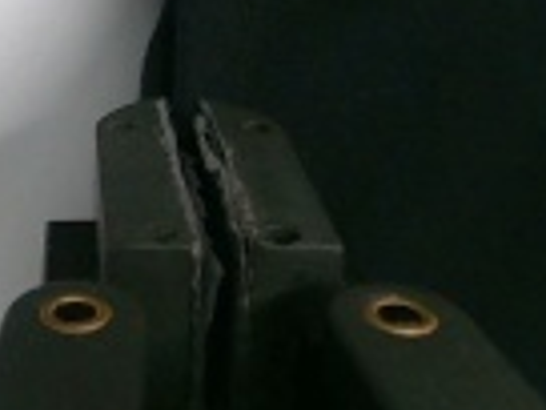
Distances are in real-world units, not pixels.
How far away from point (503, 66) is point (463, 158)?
3.6 centimetres

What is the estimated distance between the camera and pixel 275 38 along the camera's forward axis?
0.195 m

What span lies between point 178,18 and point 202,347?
115 millimetres

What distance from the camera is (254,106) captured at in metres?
0.182

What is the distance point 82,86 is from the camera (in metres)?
0.171

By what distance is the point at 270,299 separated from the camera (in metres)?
0.080

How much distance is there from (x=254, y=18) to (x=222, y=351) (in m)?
0.125

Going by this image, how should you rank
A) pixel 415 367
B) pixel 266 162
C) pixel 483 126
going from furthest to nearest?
pixel 483 126 → pixel 266 162 → pixel 415 367

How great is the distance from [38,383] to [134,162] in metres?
0.035

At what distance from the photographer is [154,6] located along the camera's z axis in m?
0.191

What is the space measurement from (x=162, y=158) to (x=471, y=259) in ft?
0.363

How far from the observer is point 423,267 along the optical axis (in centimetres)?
18.4

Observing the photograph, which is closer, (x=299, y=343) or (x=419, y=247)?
(x=299, y=343)

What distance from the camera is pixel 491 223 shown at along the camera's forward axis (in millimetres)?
199

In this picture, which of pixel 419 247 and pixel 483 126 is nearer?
pixel 419 247

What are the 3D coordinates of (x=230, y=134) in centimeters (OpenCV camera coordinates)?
(-0.5, -0.8, 10.1)

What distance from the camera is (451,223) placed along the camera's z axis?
0.633 ft

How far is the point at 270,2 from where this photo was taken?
0.654 ft

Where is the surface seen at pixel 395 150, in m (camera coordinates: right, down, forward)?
(0.025, -0.012, 0.195)

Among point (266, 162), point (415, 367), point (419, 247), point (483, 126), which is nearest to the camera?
point (415, 367)

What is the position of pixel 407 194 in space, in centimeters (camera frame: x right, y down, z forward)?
(2.7, -0.2, 19.0)

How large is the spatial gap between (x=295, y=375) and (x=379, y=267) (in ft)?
0.325
